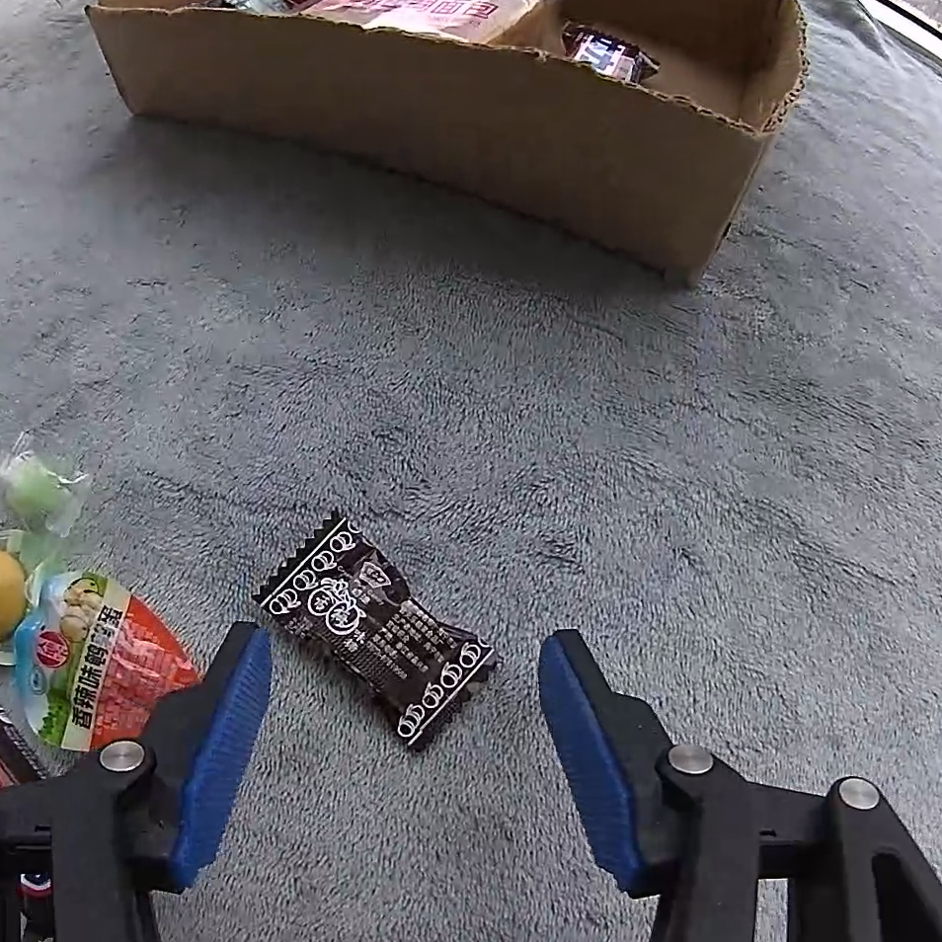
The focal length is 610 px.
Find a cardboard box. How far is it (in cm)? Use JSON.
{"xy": [453, 97], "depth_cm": 14.5}
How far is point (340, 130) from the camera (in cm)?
18.0
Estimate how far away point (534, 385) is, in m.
0.158
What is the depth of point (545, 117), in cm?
13.7
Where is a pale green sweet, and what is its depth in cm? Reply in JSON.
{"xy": [31, 485], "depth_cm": 14.4}
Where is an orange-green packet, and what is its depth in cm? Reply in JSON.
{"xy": [103, 656], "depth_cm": 12.2}
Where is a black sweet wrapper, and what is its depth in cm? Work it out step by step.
Position in the image: (381, 626)
Opposite edges: (296, 554), (457, 705)
Span in the image = sqrt((457 - 296)**2 + (705 - 554)**2) = 221 px
True span ~ 5.0 cm
Distance from the camera = focal length * true span / span in the image = 610 * 5.0 / 221 = 13.8 cm
